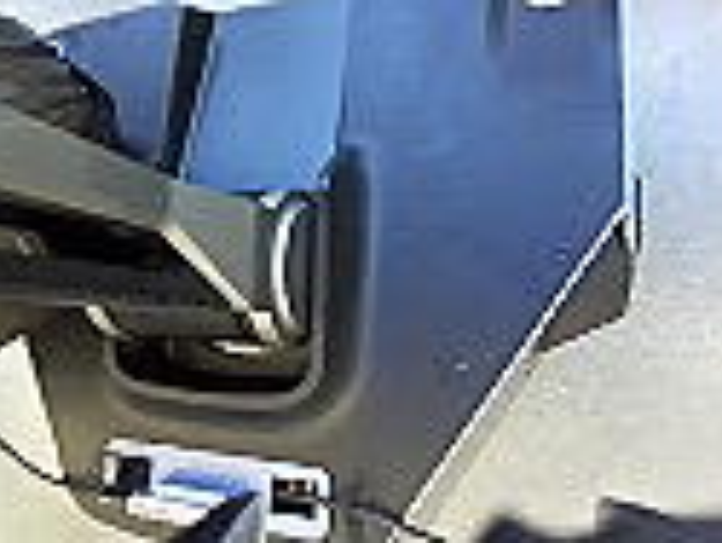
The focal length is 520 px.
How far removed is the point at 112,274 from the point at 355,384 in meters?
0.186

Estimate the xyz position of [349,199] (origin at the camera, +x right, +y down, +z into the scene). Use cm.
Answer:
(-1.0, -6.0, 42.9)

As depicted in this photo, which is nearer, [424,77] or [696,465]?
[424,77]

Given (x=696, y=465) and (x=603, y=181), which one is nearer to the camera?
(x=603, y=181)

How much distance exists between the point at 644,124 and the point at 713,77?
0.335ft

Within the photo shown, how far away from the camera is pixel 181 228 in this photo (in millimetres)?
318

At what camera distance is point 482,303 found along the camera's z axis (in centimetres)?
38.7

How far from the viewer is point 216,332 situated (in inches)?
15.64

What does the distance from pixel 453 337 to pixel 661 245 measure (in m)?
0.408

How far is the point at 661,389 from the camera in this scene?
635mm

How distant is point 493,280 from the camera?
38.9 centimetres

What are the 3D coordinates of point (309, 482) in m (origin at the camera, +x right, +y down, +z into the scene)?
(-0.039, 0.159, 0.390)

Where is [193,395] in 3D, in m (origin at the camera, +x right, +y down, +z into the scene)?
(-0.137, 0.101, 0.422)

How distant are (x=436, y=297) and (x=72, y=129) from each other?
32.5 cm

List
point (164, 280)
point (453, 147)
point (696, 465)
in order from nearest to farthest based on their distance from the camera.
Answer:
point (164, 280) → point (453, 147) → point (696, 465)

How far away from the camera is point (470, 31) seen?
17.19 inches

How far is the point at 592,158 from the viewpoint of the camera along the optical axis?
39.7cm

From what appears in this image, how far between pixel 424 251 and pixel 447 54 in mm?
173

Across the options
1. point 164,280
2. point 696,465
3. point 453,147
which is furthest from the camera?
point 696,465

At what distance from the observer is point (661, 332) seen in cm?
63.9

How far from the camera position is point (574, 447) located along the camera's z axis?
0.654 m

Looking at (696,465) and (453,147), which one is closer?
(453,147)

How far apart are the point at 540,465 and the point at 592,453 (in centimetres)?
6.5
